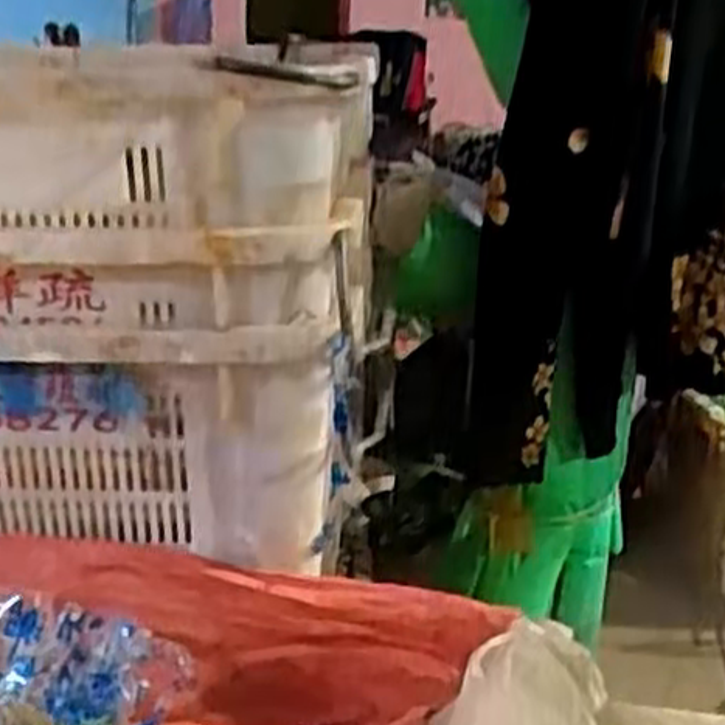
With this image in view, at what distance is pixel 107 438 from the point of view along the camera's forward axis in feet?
3.043

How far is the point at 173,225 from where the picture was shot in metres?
0.873

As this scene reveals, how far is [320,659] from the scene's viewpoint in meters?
0.984

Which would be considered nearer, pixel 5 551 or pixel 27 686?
pixel 27 686

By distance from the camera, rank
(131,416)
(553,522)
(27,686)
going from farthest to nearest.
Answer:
(553,522) > (131,416) > (27,686)

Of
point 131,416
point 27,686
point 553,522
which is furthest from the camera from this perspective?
point 553,522

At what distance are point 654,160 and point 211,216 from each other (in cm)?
49.8

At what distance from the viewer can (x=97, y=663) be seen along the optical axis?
2.685 feet

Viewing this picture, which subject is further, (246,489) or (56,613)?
(246,489)

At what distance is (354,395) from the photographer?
2.901 ft

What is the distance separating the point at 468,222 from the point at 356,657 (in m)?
0.495

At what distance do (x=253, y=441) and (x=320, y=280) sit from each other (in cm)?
13.9

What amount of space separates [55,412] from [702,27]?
0.742 metres

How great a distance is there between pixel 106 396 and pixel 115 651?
0.673ft

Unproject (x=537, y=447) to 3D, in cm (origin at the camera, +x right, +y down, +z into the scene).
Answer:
(18.8, 9.2, 123.6)

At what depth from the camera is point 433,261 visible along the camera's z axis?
4.224 feet

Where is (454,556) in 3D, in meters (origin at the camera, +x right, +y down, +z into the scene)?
(0.108, 0.230, 1.352)

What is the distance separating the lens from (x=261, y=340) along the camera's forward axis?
89.2 centimetres

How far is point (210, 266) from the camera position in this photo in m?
0.868

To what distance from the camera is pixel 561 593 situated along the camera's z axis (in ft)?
4.424

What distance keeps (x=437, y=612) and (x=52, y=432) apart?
353 mm

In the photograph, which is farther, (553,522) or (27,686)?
(553,522)

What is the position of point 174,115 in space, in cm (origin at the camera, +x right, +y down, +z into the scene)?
(-13.9, -18.0, 86.1)
